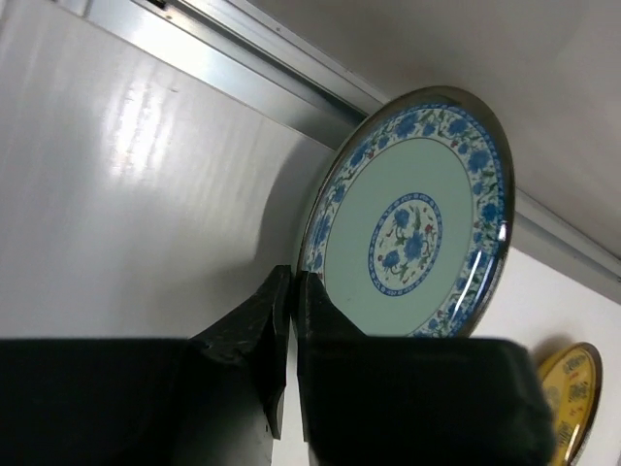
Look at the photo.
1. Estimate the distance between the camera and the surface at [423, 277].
19.4 cm.
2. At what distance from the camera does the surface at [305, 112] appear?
16.2 cm.
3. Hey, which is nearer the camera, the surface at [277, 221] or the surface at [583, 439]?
The surface at [277, 221].
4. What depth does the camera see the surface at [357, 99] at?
17.8 cm.
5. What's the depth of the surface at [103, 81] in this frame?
11.7 cm.
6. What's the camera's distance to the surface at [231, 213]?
14.7 cm.
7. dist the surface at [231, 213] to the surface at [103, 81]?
6.0 cm.
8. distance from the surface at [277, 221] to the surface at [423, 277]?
8.4 cm.
